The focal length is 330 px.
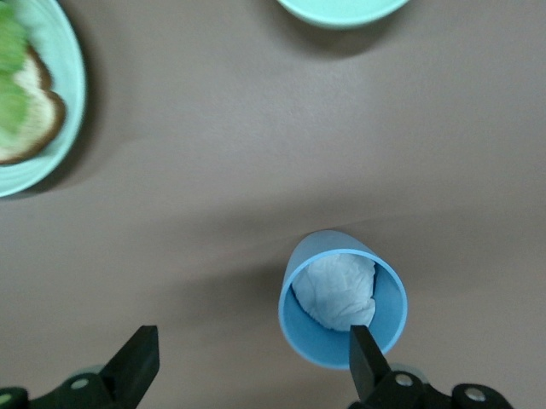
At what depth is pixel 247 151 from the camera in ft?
0.942

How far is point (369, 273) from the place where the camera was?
0.808ft

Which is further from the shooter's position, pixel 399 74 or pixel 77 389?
pixel 399 74

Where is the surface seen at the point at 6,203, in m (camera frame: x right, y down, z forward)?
(-0.246, -0.005, 0.299)

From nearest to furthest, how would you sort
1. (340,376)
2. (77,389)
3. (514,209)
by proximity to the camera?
1. (77,389)
2. (514,209)
3. (340,376)

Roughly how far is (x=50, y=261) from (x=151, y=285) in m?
0.097

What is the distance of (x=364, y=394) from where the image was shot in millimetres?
120

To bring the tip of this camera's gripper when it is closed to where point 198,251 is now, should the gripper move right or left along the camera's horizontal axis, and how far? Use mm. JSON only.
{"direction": "left", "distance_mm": 61}

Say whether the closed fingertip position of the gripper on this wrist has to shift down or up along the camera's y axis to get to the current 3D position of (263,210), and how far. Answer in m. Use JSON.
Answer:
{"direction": "up", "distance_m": 0.061}

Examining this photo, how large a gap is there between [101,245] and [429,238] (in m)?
0.300

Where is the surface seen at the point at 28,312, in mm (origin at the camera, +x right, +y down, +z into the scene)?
(-239, 101, 317)

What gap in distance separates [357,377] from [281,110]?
21.4 cm

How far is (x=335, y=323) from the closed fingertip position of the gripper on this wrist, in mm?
105

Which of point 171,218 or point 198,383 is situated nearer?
point 171,218

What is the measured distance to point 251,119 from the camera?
0.283 meters

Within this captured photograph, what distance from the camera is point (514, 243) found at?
0.296 meters

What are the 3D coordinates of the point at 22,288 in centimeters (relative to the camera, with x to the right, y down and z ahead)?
(-24.2, 7.7, 31.3)

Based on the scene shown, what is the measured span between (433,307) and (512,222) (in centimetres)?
10.3

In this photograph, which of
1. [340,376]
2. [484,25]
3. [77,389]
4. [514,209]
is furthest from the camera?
[340,376]

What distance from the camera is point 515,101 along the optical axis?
276mm

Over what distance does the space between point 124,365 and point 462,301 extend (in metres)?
0.298

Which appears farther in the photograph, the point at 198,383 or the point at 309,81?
the point at 198,383

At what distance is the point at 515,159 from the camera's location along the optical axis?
0.283 meters

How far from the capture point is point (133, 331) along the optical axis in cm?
31.8

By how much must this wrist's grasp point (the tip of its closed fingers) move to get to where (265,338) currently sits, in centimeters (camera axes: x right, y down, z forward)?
(0.1, 6.3, 15.2)

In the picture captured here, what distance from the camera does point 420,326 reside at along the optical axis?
0.311 meters

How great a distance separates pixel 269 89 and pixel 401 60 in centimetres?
11.2
